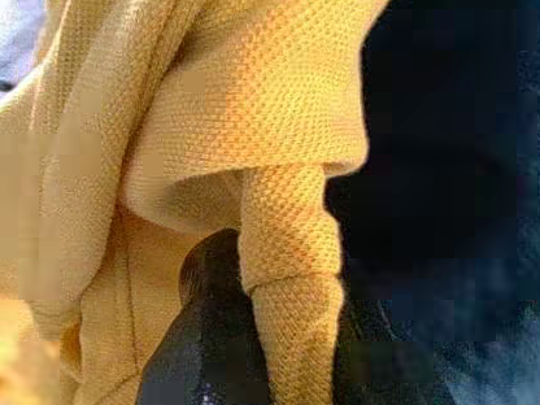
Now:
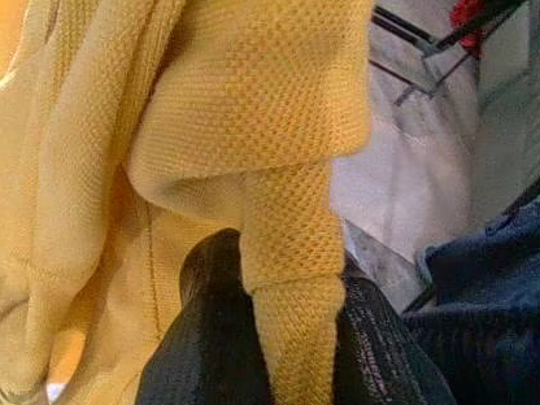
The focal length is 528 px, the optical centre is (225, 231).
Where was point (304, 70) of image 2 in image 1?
moved
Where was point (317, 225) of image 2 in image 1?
moved
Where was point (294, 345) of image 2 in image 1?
moved
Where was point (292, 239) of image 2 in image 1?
moved
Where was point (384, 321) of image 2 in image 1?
on the gripper
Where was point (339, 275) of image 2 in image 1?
on the gripper
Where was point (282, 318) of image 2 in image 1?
moved
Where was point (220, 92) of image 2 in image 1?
moved
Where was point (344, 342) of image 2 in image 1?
on the gripper
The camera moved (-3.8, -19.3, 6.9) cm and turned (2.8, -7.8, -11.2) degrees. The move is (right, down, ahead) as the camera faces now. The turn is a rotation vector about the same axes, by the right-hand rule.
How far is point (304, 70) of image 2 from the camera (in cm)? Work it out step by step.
Same point in image 1: it moved, so can't triangulate
Estimated depth ≈ 6.3 cm
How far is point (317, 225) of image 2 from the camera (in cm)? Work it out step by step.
Same point in image 1: it moved, so can't triangulate
Estimated depth ≈ 6.2 cm
